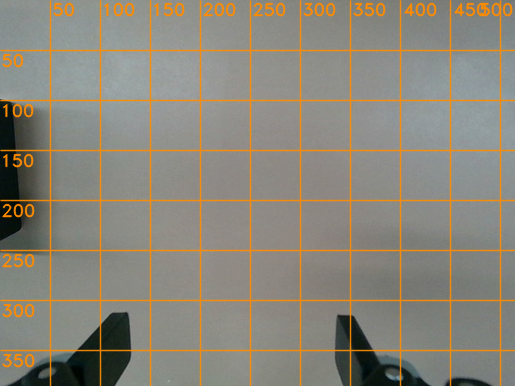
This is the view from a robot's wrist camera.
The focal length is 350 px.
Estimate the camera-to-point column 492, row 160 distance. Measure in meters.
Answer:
0.561
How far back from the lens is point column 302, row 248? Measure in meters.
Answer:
0.596
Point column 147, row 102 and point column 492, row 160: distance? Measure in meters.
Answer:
0.564
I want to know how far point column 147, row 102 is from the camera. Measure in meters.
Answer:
0.565
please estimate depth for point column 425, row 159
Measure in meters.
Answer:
0.564
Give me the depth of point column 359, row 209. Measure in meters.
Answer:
0.582
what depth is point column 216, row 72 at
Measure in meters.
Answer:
0.553
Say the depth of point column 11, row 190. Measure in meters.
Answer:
0.573
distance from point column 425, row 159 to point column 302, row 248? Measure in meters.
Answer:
0.247
